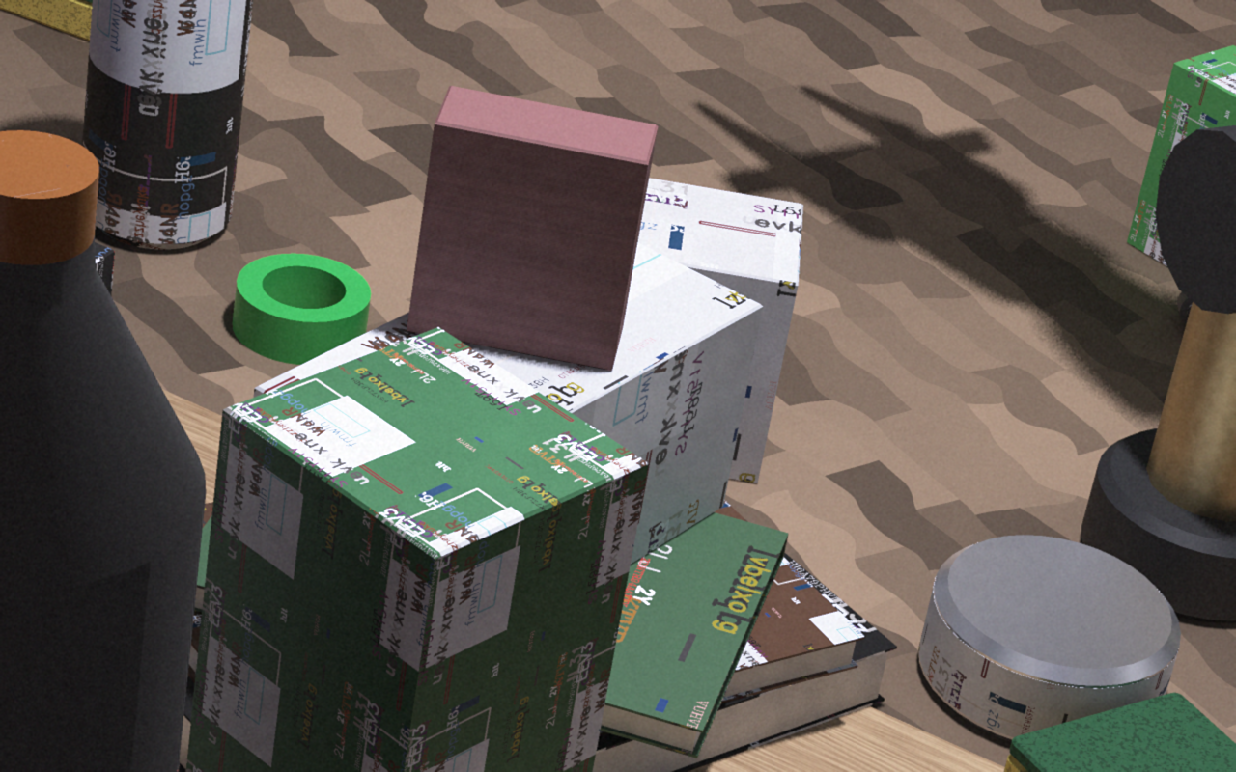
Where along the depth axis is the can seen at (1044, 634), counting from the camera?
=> 109.0 centimeters
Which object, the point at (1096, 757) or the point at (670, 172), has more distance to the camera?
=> the point at (670, 172)
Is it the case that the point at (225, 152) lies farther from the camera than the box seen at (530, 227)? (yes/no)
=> yes
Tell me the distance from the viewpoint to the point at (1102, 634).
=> 109.5 centimeters
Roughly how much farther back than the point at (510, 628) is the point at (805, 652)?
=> 25.6 centimeters
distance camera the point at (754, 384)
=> 118.6 centimeters
